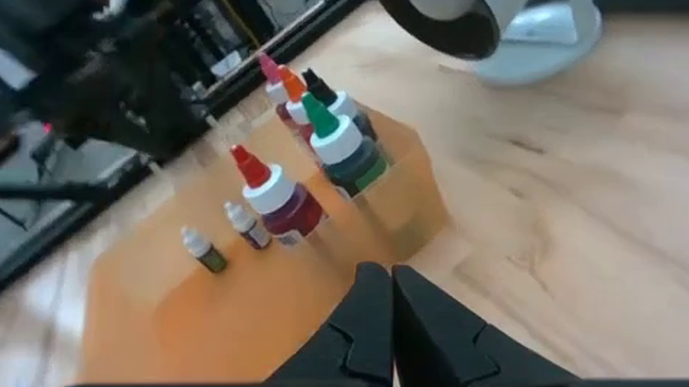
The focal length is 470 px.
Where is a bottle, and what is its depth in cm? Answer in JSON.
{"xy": [279, 197], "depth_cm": 25.9}
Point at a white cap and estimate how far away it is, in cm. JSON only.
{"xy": [334, 147], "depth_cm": 26.1}
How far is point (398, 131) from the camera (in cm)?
29.2
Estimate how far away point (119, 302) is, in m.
0.379
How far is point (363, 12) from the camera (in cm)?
70.8
